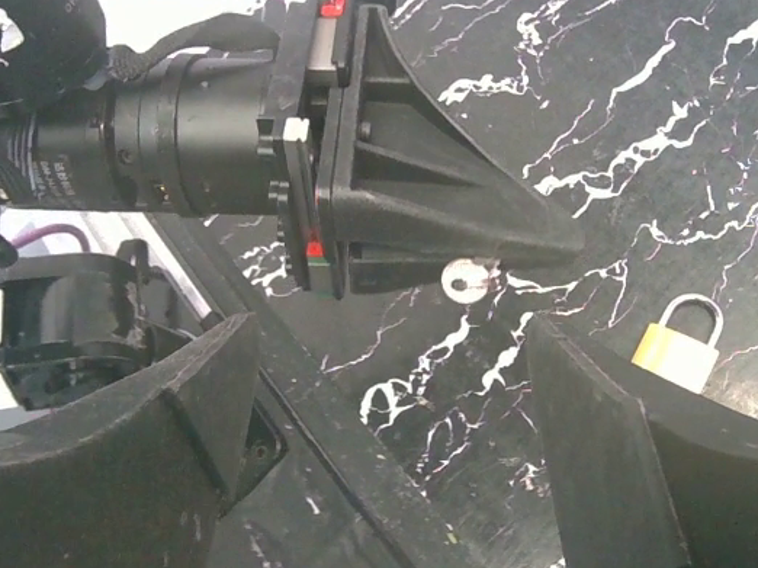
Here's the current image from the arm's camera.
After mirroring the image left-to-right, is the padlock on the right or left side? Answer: left
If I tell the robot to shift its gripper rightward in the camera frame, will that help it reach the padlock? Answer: yes
